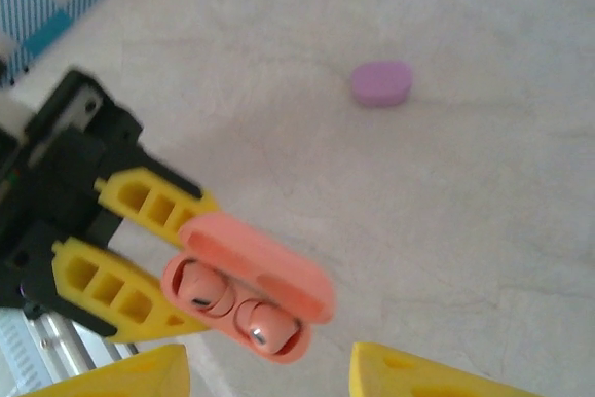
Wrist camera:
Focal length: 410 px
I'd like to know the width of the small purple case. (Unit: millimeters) It's about 57 millimetres across.
